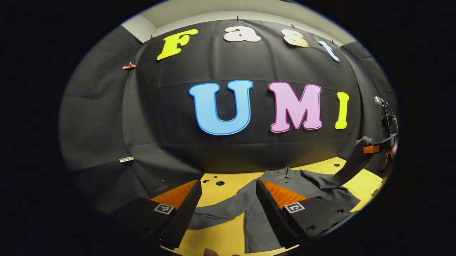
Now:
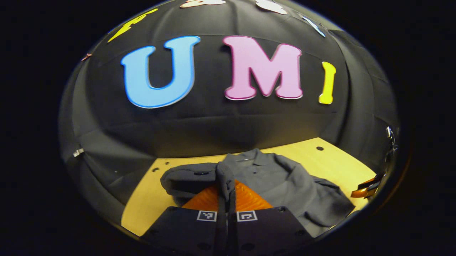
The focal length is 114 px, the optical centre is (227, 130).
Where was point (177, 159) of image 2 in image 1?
[222, 174]
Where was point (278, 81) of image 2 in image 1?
[304, 117]
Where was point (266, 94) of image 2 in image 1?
[297, 127]
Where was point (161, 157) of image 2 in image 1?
[208, 172]
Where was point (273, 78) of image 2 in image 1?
[301, 115]
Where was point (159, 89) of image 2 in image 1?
[225, 122]
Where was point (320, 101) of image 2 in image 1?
[336, 127]
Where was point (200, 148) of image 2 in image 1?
[246, 166]
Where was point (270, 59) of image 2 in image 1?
[299, 100]
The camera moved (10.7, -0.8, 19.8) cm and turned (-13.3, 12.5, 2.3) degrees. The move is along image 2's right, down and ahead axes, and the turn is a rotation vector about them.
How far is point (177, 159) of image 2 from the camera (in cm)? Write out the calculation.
Match in image 1: (222, 174)
Lens distortion: too large to triangulate
Depth ≈ 57.1 cm
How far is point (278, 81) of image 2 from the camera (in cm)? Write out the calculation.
Match in image 1: (304, 117)
Lens distortion: too large to triangulate
Depth ≈ 39.8 cm
